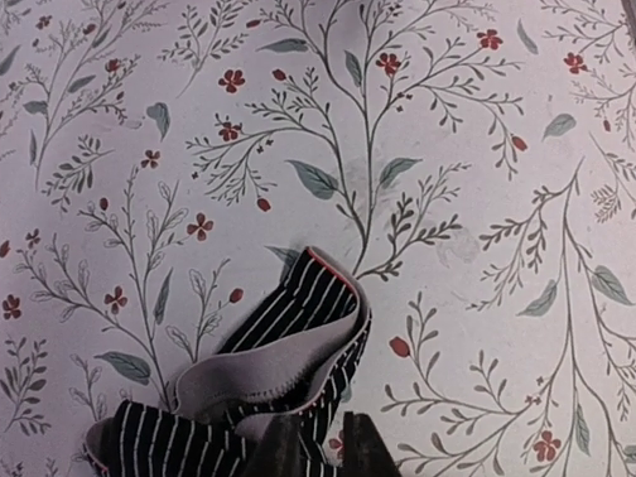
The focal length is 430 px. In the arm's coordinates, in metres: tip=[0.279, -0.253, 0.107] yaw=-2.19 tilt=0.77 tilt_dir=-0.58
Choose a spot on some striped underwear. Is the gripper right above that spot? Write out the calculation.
Striped underwear: pixel (165, 466)
Spot straight below the gripper: (331, 394)
Gap right in the image ≈ -0.063 m
Gap up in the image ≈ -0.029 m
Image right, in the arm's axes = (cos(yaw), sin(yaw)) = (cos(-2.19), sin(-2.19)) = (-0.580, -0.814)
Image up, in the arm's axes = (-sin(yaw), cos(yaw)) = (0.814, -0.580)
Move = gap right × image right + gap up × image up = -0.063 × (-0.580, -0.814) + (-0.029) × (0.814, -0.580) = (0.013, 0.068) m
New position = tip + move = (0.279, -0.253) + (0.013, 0.068) = (0.292, -0.185) m
Length of the move = √(0.013² + 0.068²) = 0.069 m
Lined up (within 0.02 m)? 0.069 ≥ 0.02, so no
